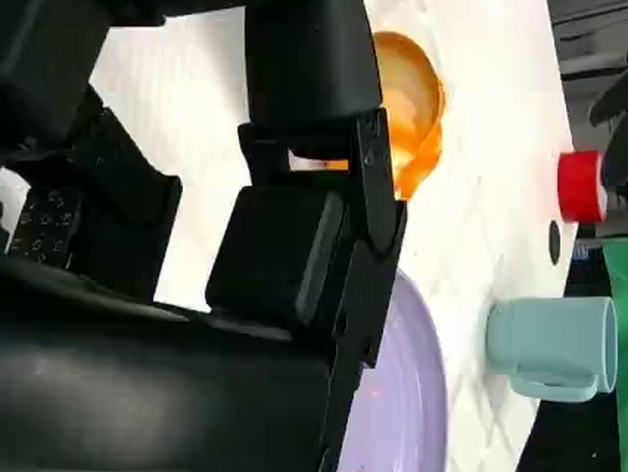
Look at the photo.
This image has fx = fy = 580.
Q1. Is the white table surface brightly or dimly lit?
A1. The white table surface is brightly lit.

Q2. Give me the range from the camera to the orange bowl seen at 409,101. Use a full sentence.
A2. The depth at the orange bowl seen at 409,101 is 29.7 cm.

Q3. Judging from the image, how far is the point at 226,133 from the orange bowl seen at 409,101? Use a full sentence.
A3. The distance from the point at 226,133 to the orange bowl seen at 409,101 is 10.7 cm.

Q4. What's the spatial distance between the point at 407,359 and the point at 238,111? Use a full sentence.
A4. The point at 407,359 and the point at 238,111 sit about 17.9 cm from each other.

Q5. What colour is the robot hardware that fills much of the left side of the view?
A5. Black

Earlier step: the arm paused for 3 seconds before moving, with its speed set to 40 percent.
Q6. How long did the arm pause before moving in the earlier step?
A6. 3 seconds

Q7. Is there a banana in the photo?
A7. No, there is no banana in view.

